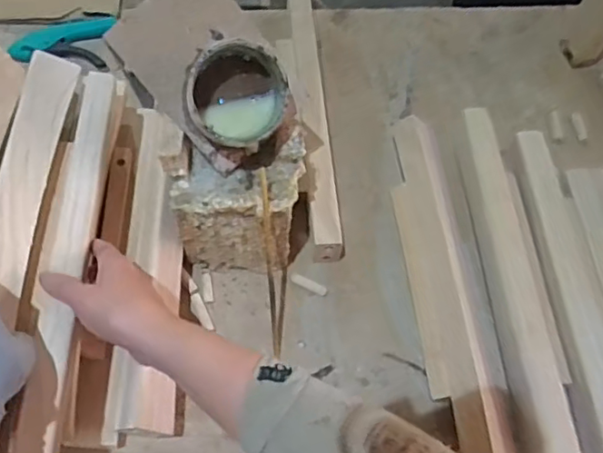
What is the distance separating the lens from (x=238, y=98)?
20.60 inches

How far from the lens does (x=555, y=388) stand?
525mm

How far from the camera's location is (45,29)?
2.521 feet

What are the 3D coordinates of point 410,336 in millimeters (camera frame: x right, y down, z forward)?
(106, 108, 586)

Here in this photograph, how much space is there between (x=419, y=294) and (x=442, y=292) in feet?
0.083

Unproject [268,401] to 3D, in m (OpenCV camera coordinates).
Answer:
(-0.022, 0.115, 0.379)

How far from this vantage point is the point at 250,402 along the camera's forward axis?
0.383 m

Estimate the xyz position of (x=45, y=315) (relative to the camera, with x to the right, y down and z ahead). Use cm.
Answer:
(-20.4, 7.1, 44.3)

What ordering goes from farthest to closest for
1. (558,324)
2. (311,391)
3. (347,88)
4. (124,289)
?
1. (347,88)
2. (558,324)
3. (124,289)
4. (311,391)

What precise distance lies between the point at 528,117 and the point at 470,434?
404 mm

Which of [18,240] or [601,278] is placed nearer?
[18,240]

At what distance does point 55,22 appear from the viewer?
789 mm

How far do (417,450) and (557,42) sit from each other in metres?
0.639

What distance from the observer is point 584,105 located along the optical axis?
768 millimetres

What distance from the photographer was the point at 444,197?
63.8 centimetres

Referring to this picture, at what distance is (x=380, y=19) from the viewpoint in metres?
0.817

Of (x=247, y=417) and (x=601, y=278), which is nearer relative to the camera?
(x=247, y=417)

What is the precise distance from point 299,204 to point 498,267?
0.690 ft

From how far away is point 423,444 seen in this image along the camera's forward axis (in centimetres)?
35.2

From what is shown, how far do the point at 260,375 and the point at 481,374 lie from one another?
24.0 centimetres

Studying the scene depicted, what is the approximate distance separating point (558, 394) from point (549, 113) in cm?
35.7

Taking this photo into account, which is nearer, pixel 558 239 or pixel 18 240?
pixel 18 240

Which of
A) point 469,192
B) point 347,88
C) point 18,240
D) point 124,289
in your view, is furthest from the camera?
point 347,88
